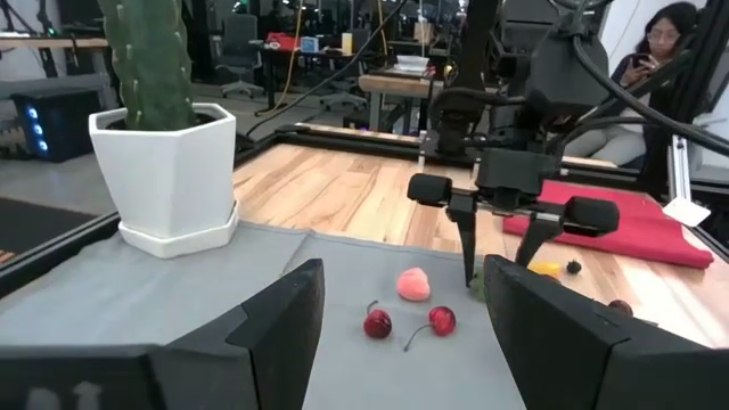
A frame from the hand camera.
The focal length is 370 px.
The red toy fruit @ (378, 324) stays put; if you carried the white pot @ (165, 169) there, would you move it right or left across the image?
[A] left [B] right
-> [B]
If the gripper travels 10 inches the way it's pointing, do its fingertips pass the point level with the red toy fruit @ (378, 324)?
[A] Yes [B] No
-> [A]
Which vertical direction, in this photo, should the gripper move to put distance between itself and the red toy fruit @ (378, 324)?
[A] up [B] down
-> [A]
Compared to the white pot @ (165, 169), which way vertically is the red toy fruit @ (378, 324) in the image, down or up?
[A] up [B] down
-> [B]
